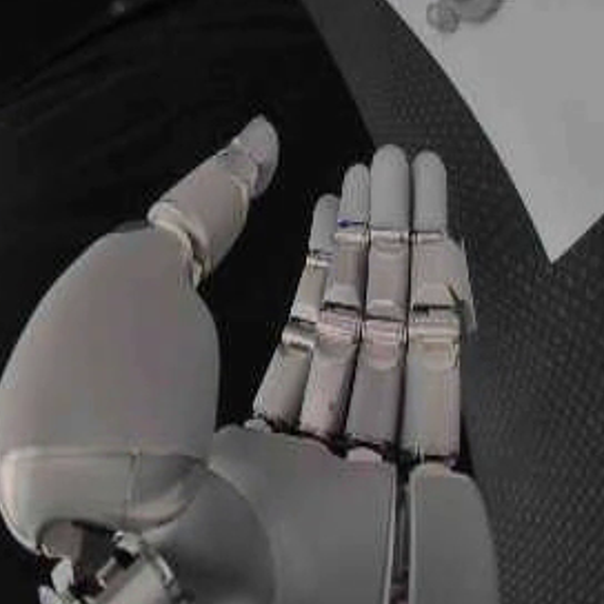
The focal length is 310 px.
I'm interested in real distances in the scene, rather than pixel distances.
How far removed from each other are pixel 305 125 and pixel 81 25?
103.4 cm

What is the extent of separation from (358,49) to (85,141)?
0.892m

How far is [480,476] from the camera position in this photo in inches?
11.76

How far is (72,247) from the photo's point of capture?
662 millimetres

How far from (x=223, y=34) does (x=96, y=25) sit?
22.71 inches

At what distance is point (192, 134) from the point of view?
77.3cm

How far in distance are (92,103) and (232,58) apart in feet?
1.749

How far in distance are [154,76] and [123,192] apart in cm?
40.3

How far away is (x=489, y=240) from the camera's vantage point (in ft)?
0.775

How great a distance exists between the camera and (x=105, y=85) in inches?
32.57

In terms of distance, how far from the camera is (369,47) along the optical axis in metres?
0.346

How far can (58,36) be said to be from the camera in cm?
77.0

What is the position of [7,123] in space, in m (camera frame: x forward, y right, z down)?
(0.779, -1.240, -0.599)

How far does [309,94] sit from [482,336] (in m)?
0.772

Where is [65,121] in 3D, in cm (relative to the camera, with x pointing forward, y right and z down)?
(78.2, -84.2, -52.1)

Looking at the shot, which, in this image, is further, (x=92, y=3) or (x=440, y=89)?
(x=92, y=3)

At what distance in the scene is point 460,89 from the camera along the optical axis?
21.3 cm

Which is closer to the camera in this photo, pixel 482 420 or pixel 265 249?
pixel 482 420

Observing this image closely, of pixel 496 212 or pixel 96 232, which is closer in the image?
pixel 496 212

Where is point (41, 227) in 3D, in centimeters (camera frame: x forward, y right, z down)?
(67.1, -77.9, -16.5)

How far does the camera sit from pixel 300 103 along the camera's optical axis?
81.4cm
